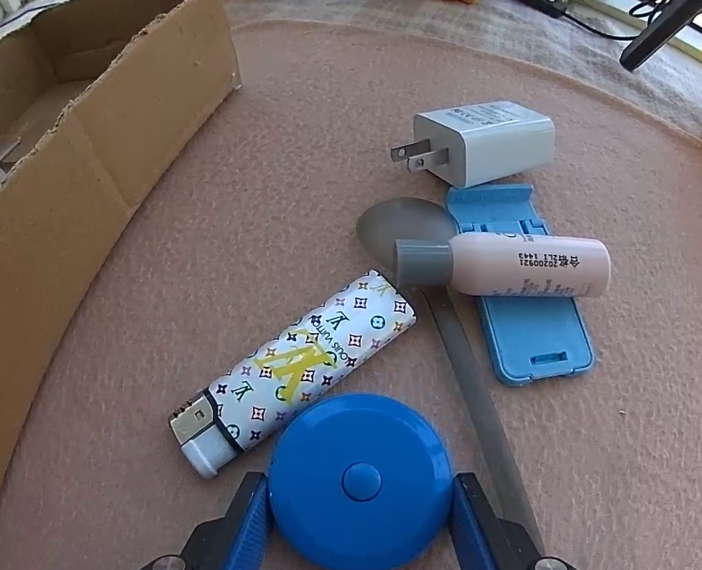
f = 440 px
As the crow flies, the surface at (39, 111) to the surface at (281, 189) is 19 cm.
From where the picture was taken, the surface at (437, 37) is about 25 cm away.
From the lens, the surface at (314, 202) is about 17 cm away.
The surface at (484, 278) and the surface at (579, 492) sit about 7 cm from each other.
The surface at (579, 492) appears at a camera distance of 11 cm.
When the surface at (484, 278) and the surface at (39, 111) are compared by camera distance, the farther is the surface at (39, 111).
